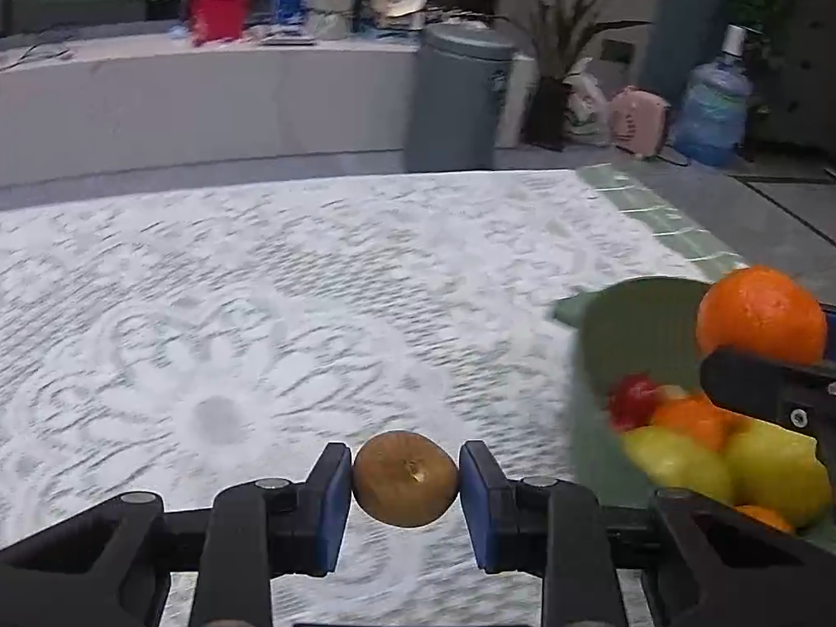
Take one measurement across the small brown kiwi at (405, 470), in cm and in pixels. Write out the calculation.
Physical span ~ 2.4 cm
Edges: (405, 431), (405, 527)
Span in the image = 527 - 431 = 96 px
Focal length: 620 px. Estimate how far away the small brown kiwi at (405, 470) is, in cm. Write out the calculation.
Depth = focal length * physical span / span in the image = 620 * 2.4 / 96 = 15.5 cm
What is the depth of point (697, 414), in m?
0.31
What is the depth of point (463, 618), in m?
0.24
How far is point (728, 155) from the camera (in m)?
2.26
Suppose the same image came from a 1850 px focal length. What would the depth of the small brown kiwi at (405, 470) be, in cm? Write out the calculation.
Depth = focal length * physical span / span in the image = 1850 * 2.4 / 96 = 46.2 cm
